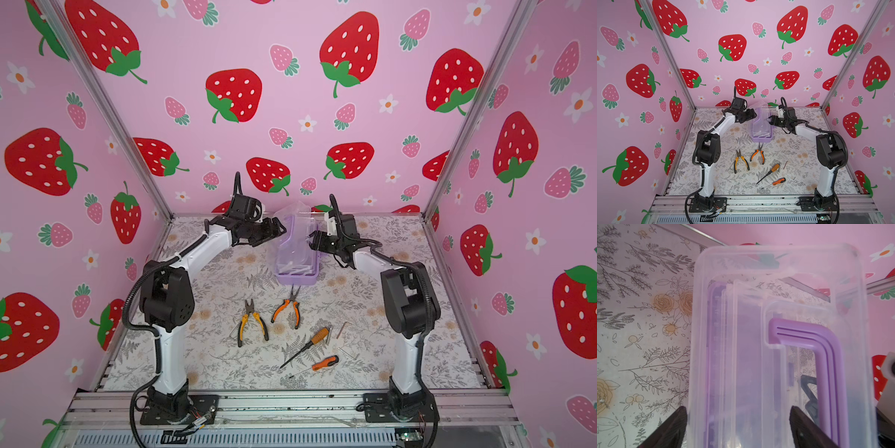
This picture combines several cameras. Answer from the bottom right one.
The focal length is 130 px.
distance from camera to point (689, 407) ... 6.9 inches
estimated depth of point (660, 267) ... 7.7 inches
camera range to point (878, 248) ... 14.0 inches
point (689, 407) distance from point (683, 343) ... 3.7 inches
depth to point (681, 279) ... 8.4 inches
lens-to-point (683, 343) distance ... 8.0 inches
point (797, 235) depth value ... 11.5 inches
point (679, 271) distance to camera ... 8.4 inches
